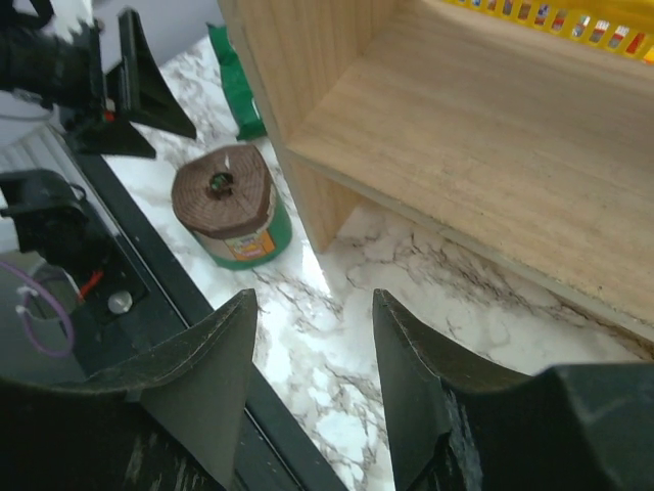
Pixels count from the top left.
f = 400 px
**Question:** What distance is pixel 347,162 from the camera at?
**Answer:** 11.6 in

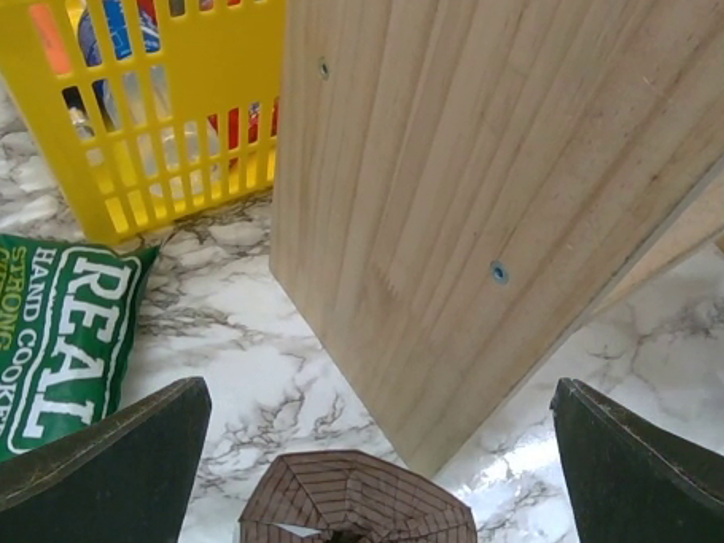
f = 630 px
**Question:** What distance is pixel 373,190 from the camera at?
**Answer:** 11.9 in

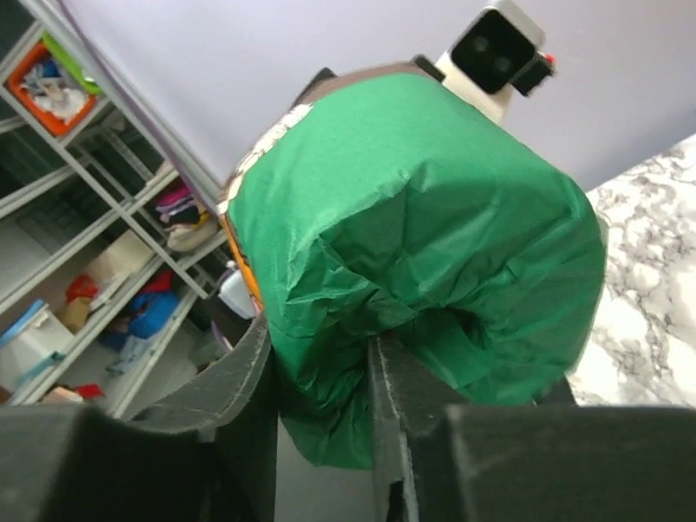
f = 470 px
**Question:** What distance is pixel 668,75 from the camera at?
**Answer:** 23.4 in

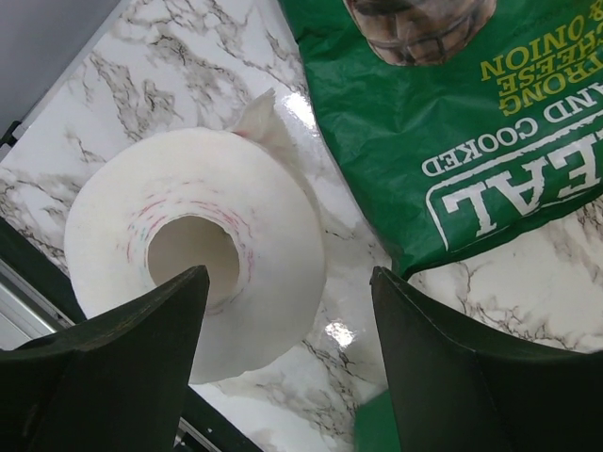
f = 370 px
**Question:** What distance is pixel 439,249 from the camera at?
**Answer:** 8.8 in

